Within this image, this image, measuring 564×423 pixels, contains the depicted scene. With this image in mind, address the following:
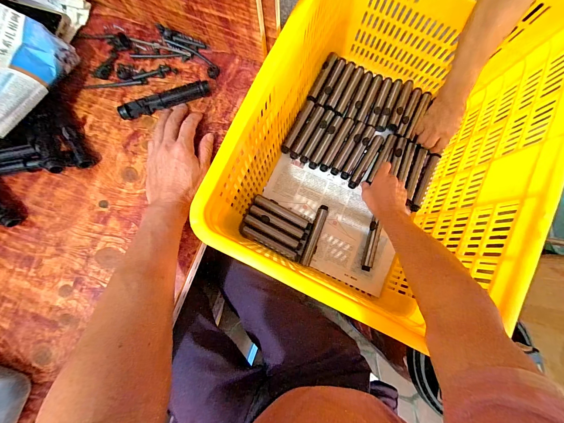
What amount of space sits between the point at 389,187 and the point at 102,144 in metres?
0.532

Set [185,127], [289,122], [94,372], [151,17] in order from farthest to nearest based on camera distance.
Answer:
[289,122], [151,17], [185,127], [94,372]

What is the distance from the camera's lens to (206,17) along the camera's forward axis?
353mm

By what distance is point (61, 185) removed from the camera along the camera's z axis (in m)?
0.385

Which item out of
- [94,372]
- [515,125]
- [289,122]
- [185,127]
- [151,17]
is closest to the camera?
[94,372]

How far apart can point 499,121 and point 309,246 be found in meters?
0.455

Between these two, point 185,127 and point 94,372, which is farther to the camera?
point 185,127

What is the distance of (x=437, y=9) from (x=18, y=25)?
694 mm

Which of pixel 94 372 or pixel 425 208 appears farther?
pixel 425 208

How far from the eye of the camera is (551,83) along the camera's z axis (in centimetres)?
41.2

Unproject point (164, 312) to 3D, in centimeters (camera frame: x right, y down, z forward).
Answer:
(-12.2, 10.5, 25.4)

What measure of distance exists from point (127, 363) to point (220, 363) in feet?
1.025

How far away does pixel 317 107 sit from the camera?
2.049 feet

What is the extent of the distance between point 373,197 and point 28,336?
0.626 metres

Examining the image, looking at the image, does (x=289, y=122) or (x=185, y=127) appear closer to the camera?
(x=185, y=127)

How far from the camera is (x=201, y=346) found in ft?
1.496

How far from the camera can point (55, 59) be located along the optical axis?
14.05 inches

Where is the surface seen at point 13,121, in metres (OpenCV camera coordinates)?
(-0.360, -0.120, 0.329)

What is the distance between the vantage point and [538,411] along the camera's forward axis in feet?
0.583

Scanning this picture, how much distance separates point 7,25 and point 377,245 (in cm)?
74.2

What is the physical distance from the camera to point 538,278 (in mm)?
694

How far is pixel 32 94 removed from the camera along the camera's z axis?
339 millimetres

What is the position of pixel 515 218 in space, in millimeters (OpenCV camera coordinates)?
(331, 10, 348)
